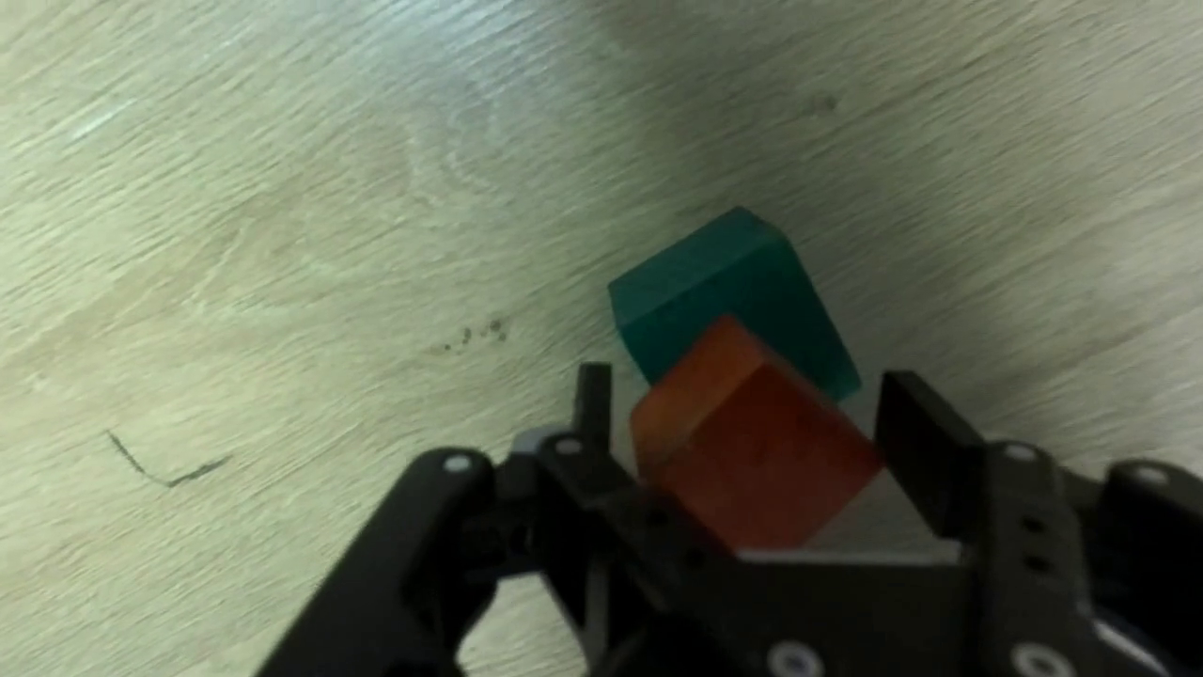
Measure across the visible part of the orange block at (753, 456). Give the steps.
Physical size ~ 5.1 cm
Endpoints: (666, 374), (824, 523)
Size in pixels = sqrt((824 - 666)**2 + (523 - 374)**2) = 217 px
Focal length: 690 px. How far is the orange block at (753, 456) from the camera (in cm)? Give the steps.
Depth = focal length * physical size / size in pixels = 690 * 5.1 / 217 = 16.2 cm
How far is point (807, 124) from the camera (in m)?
0.22
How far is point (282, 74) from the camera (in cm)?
20.7
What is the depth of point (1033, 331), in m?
0.24
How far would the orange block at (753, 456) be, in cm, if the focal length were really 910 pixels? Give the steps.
Depth = focal length * physical size / size in pixels = 910 * 5.1 / 217 = 21.4 cm
